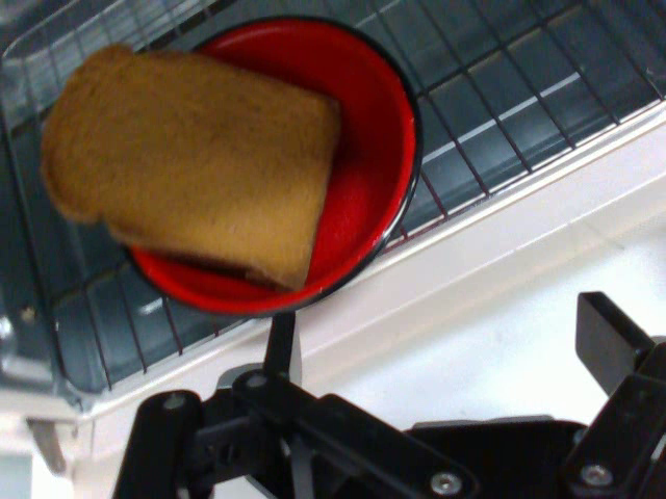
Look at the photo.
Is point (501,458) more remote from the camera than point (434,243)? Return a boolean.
false
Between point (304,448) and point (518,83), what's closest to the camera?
point (304,448)
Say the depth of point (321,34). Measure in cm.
~32.0 centimetres
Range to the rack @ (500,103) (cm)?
~35.8 centimetres
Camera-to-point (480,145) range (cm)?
~35.2 centimetres
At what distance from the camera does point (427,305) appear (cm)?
~33.7 centimetres
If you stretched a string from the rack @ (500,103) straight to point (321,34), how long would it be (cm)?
~11.1 centimetres
